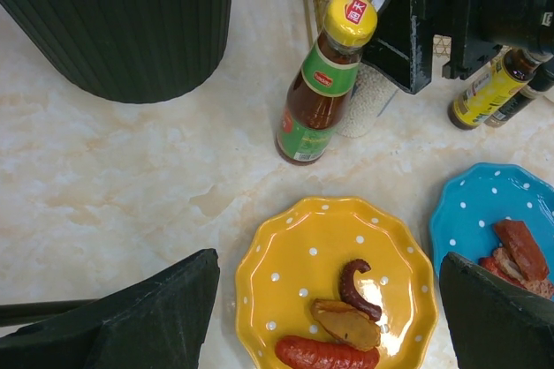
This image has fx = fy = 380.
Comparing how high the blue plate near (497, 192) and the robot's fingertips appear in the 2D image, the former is higher.
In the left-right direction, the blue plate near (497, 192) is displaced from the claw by 0.20 m right.
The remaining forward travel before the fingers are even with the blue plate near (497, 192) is 0.22 m.
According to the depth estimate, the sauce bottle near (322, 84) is 0.28 m from the camera.
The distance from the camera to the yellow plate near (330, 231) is 0.38 m.
